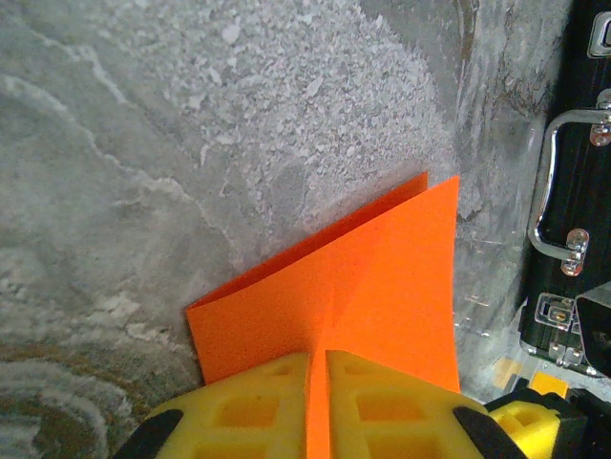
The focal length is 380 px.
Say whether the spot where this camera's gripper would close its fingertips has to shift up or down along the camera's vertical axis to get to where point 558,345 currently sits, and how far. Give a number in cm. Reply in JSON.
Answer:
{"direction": "down", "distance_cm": 5.8}

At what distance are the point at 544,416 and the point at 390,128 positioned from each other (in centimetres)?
16.5

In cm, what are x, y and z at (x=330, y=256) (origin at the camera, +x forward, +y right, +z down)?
(9.8, 0.5, 0.7)

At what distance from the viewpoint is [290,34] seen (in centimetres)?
7.3

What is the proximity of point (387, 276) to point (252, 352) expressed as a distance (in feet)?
0.182

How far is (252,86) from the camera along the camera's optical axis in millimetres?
69

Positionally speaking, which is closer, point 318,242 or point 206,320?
point 206,320

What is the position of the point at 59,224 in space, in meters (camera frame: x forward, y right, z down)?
(0.050, -0.034, -0.001)

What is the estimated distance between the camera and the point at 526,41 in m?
0.190

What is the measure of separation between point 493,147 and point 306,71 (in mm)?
140

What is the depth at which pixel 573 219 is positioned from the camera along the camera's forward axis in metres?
0.269

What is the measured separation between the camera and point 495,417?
18.4cm

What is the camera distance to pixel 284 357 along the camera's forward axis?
84mm

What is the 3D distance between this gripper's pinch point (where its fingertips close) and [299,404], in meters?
0.028

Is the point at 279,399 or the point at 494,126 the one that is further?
the point at 494,126

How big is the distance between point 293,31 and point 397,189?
0.061 metres

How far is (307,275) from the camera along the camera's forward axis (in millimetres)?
92

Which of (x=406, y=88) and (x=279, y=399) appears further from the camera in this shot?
(x=406, y=88)

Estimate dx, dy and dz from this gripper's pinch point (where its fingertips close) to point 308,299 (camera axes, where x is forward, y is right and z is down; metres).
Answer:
(0.000, -0.002, -0.018)

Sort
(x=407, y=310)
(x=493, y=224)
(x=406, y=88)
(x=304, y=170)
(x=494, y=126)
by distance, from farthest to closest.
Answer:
(x=493, y=224), (x=494, y=126), (x=407, y=310), (x=406, y=88), (x=304, y=170)

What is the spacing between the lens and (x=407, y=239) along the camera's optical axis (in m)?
0.127

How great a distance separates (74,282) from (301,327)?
5.3cm

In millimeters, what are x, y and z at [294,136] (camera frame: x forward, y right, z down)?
(80, -3, -20)

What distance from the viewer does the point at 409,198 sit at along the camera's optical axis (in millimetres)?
124

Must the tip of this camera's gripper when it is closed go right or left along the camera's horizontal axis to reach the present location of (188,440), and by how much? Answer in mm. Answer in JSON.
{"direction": "left", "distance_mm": 19}

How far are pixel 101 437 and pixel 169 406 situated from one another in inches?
0.43

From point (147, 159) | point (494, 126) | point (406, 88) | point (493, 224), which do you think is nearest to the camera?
point (147, 159)
